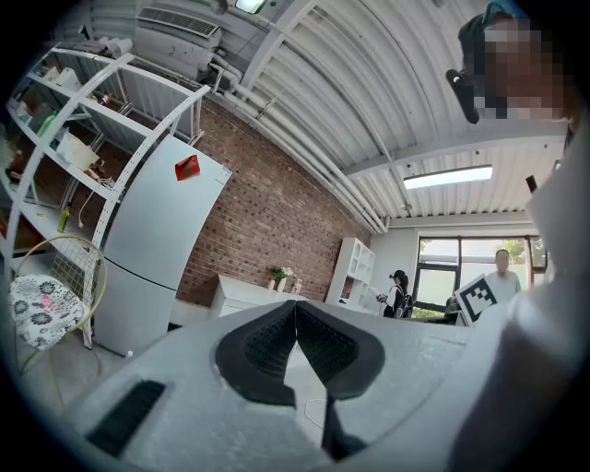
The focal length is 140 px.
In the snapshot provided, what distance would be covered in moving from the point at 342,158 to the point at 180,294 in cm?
279.4

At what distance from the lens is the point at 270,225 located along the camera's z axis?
5.556 feet

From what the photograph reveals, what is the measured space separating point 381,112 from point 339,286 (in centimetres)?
249.2

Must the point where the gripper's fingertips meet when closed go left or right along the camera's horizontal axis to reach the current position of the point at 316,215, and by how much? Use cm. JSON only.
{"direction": "right", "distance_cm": 33.7}

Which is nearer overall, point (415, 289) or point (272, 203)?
point (272, 203)

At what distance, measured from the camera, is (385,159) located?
159.4 cm

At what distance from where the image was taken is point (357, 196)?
2152 millimetres

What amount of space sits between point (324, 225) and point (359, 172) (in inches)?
39.88

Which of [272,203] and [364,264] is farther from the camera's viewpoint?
[364,264]

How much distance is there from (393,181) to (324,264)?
74.05 inches

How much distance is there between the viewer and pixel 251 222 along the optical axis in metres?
1.543

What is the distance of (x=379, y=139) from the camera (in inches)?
51.02

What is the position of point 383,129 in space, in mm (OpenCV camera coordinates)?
(1136, -1297, 1354)

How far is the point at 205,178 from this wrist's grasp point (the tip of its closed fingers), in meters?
0.930

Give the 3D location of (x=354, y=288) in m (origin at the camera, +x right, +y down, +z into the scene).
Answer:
(1.201, 1.160, 2.559)

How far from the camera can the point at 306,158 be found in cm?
176.2

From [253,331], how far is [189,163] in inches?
38.88

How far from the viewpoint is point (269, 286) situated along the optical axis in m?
1.548

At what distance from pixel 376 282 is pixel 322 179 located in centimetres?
253.7

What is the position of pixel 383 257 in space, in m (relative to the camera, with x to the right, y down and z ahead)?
(2.077, 0.628, 2.887)

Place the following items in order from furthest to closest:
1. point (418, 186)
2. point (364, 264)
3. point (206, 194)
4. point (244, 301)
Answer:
point (364, 264), point (418, 186), point (244, 301), point (206, 194)

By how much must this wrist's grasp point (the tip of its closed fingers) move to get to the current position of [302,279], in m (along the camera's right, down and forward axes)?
(0.108, 0.669, 1.864)

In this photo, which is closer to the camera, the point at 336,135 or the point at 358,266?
the point at 336,135

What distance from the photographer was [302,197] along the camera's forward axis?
2.013 metres

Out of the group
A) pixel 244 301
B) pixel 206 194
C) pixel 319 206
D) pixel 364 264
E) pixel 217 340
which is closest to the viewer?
pixel 217 340

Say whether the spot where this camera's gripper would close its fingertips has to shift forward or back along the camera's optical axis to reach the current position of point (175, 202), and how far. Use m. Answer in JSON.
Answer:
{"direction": "forward", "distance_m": 0.534}

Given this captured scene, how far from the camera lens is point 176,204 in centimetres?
64.9
